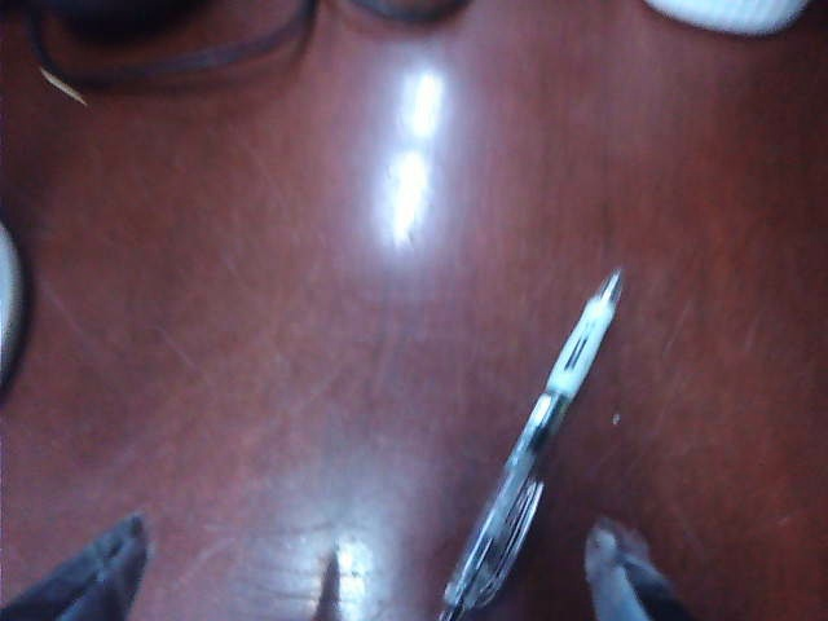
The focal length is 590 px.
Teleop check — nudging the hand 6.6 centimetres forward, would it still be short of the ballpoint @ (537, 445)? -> yes
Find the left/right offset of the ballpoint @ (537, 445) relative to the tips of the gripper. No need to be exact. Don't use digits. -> right: five centimetres
